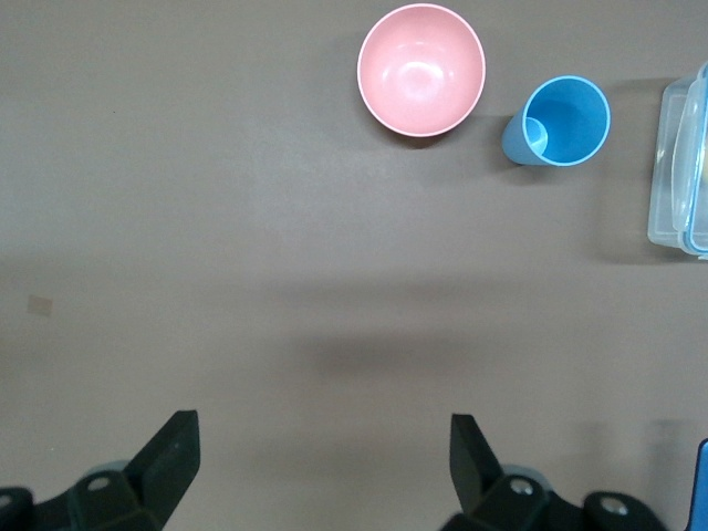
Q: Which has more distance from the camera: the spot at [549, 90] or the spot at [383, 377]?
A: The spot at [383, 377].
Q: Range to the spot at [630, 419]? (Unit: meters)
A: Somewhere near 0.550 metres.
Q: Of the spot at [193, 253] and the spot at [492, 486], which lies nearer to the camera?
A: Looks like the spot at [492, 486].
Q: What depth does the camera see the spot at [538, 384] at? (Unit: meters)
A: Depth: 0.545 metres.
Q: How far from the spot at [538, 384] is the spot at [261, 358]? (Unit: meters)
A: Best guess: 0.355 metres.
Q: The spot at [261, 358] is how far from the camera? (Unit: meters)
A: Estimated at 0.545 metres.
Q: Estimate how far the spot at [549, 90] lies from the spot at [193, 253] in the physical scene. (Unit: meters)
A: Approximately 0.437 metres.
